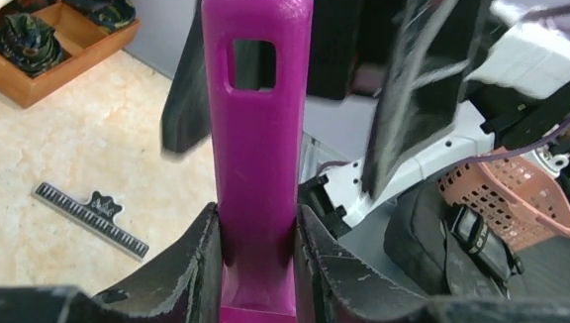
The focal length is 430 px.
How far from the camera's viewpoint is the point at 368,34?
0.18 m

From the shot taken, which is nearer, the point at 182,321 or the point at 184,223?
the point at 182,321

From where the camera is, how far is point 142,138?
62.2cm

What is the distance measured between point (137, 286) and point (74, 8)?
2.206 ft

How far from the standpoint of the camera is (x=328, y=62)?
0.584ft

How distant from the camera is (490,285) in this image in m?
0.79

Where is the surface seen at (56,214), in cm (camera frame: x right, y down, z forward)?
(-26.4, 6.1, 47.7)

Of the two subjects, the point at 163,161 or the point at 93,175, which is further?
the point at 163,161

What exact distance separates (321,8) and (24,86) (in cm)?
48.5

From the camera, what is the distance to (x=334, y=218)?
1.684ft

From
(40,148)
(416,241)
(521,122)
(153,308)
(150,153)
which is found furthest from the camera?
(416,241)

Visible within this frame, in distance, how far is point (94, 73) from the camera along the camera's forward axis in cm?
64.4

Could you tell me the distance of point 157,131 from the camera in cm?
65.0

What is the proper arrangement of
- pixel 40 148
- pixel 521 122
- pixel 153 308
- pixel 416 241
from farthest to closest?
pixel 416 241 > pixel 40 148 > pixel 521 122 > pixel 153 308

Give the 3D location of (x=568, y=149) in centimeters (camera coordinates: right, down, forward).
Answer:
(81.9, -3.6, 128.0)

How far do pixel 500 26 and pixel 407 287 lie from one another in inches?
21.35

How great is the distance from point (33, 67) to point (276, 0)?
21.70 inches

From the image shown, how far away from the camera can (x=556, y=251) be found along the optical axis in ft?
10.97

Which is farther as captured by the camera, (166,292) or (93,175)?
(93,175)

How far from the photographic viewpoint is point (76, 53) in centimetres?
63.3

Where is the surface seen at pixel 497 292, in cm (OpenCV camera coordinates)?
(38.1, 23.6, 79.0)

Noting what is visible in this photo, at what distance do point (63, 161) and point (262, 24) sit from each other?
0.52 meters

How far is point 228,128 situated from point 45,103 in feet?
1.83
